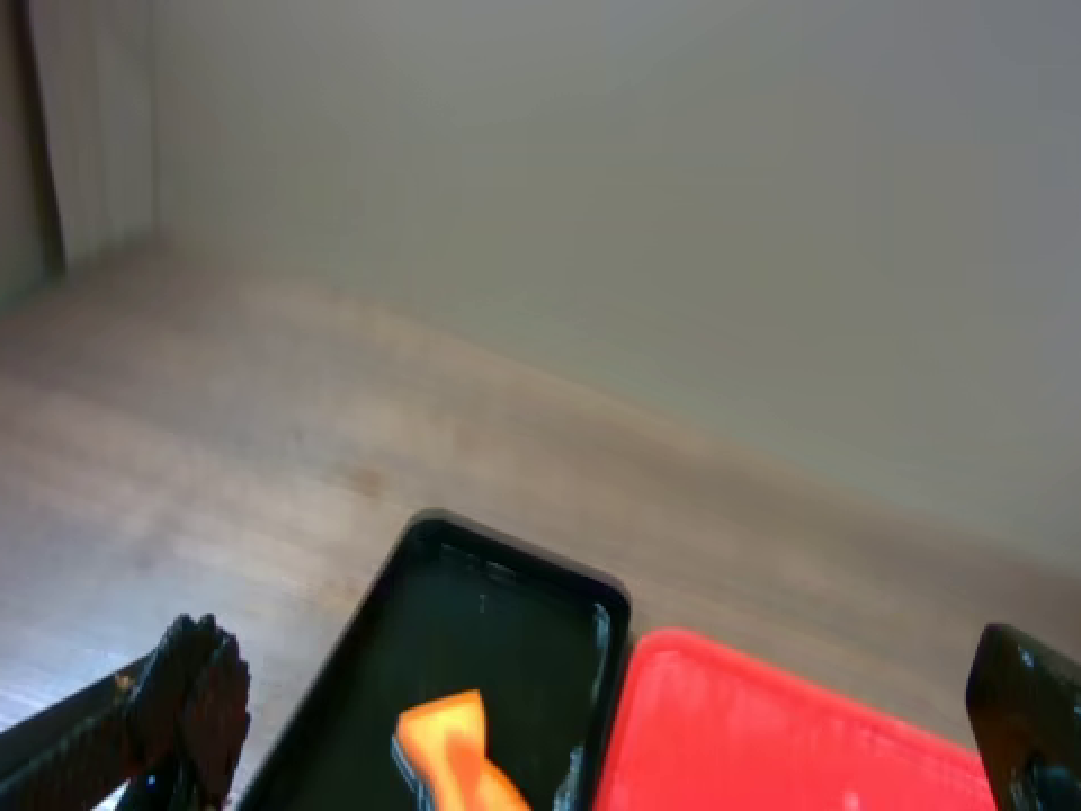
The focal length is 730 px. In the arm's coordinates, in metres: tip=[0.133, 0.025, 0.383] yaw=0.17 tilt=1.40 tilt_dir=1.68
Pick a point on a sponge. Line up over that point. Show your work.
Sponge: at (458, 755)
Where the gripper would land: below the image
Offset right in the image ≈ 0.025 m
Offset up in the image ≈ 0.173 m
Image right, in the arm's axes = (cos(yaw), sin(yaw)) = (cos(0.17), sin(0.17)) = (0.986, 0.169)
Image up, in the arm's axes = (-sin(yaw), cos(yaw)) = (-0.169, 0.986)
Move = offset right × image right + offset up × image up = 0.025 × (0.986, 0.169) + 0.173 × (-0.169, 0.986) = (-0.005, 0.175) m
New position = tip + move = (0.133, 0.025) + (-0.005, 0.175) = (0.128, 0.200) m
Length of the move = √((-0.005)² + 0.175²) = 0.175 m
Already lined up (within 0.02 m)? 0.175 ≥ 0.02, so no
